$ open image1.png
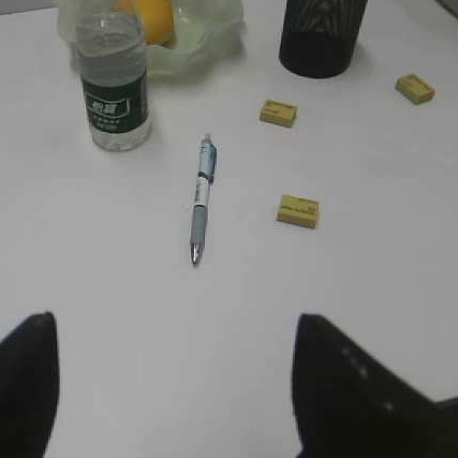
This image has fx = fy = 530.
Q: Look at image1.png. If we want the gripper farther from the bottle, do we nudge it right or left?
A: right
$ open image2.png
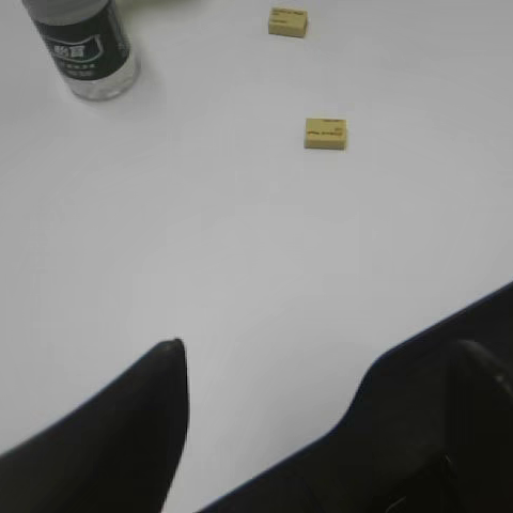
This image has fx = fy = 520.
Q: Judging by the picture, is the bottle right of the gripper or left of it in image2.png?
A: left
